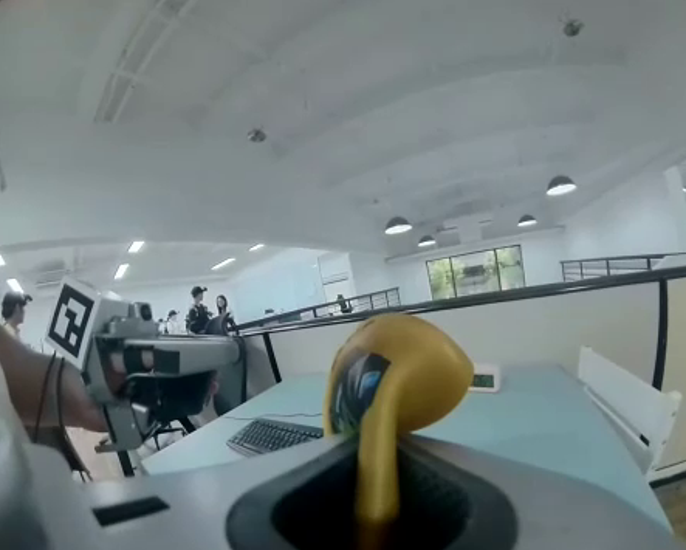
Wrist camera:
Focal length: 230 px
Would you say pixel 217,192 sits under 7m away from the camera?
yes

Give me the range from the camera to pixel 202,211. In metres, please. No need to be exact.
The image puts pixel 202,211 at a depth of 2.9m.

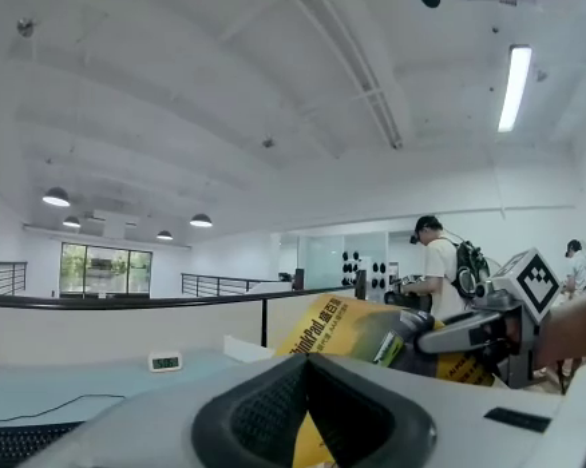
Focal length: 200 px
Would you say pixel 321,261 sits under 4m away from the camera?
no

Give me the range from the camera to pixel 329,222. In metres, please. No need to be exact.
The image puts pixel 329,222 at a depth of 3.9m.

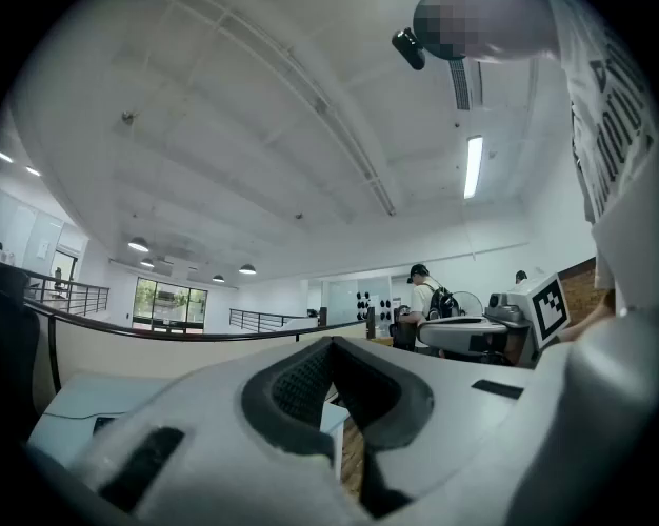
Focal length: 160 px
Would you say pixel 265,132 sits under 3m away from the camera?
yes

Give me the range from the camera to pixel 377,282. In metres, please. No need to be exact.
The image puts pixel 377,282 at a depth of 5.5m.

